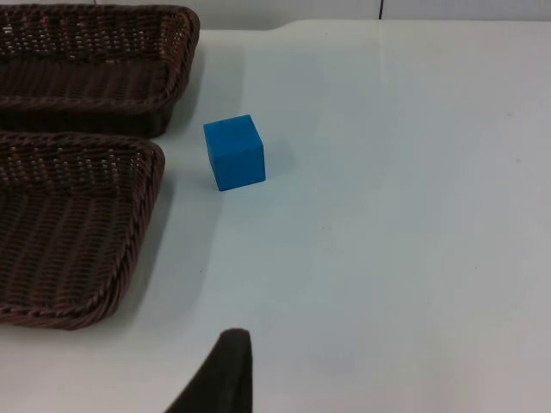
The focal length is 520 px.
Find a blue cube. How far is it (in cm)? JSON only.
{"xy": [233, 152], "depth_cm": 49.1}
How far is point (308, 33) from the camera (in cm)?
70.3
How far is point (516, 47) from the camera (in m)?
0.663
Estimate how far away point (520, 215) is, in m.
0.491
